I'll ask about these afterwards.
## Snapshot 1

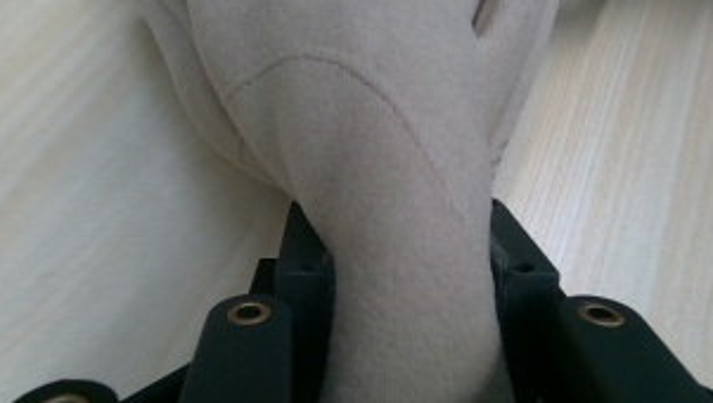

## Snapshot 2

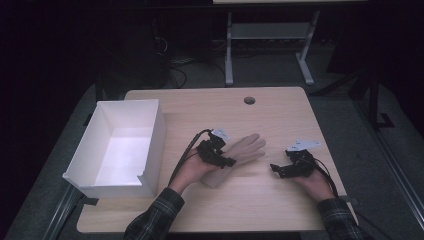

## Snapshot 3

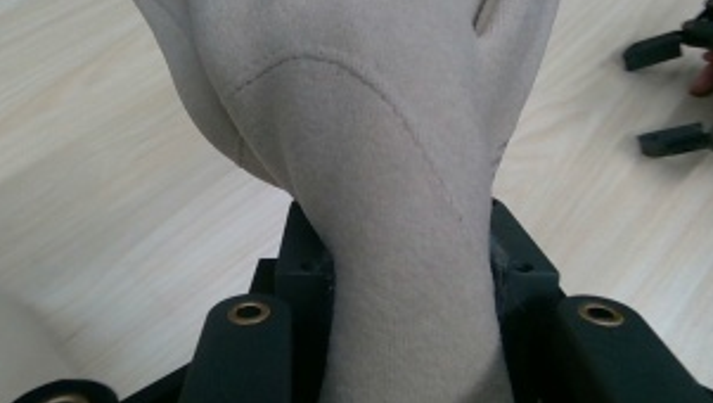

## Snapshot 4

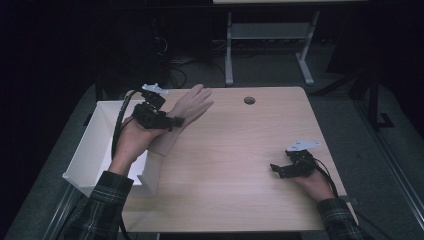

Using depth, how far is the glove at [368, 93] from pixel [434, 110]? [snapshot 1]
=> 1.2 cm
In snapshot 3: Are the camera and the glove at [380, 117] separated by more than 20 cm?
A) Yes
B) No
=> B
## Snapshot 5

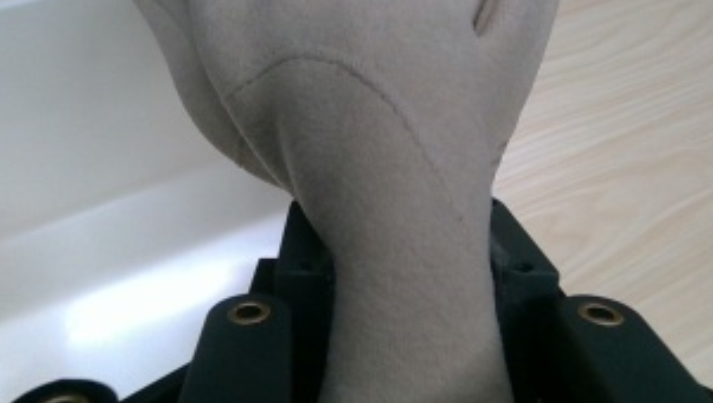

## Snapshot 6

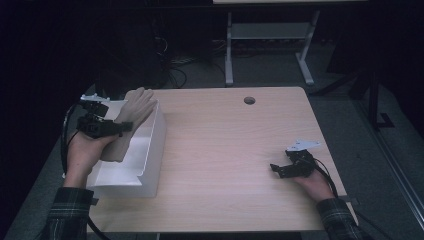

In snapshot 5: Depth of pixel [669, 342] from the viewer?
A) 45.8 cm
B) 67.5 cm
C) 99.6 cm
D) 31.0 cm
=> D
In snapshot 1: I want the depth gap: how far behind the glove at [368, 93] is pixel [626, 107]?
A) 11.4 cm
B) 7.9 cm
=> A
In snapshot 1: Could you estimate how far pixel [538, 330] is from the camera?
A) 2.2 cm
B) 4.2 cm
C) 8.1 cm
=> C
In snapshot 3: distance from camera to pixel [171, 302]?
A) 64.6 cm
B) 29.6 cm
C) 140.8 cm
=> B
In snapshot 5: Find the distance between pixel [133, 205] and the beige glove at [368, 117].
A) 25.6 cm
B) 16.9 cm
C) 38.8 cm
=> A
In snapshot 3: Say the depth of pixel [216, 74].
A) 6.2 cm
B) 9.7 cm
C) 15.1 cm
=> B
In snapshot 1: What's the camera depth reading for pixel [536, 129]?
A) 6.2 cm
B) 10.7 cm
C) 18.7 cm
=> C
